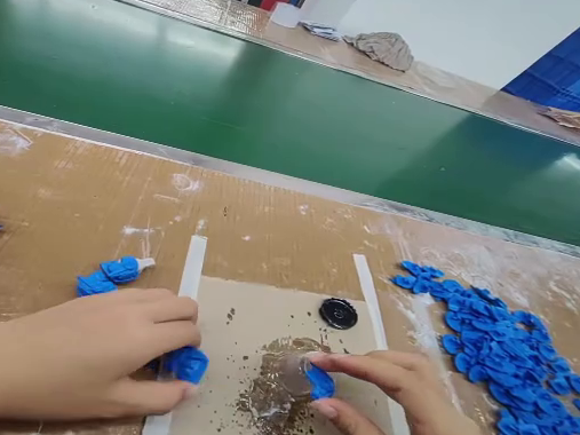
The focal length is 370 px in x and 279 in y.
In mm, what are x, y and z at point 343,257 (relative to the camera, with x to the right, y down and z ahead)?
(52, 55, 404)

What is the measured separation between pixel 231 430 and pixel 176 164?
314mm

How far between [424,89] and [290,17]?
1.574 feet

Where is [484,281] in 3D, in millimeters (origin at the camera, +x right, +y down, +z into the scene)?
(219, 98, 484)

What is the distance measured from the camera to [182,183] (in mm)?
373

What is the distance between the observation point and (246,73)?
6.343 feet

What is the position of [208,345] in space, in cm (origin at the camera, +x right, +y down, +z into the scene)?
(-6.3, 12.5, 27.0)

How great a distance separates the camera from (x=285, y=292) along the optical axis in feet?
1.09

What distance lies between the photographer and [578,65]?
68.02 inches

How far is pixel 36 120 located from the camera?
34.9 cm

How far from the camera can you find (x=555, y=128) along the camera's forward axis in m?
1.36

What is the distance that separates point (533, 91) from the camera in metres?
1.91

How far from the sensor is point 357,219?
464 mm

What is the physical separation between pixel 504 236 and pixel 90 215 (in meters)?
0.56

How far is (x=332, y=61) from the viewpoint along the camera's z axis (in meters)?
0.92
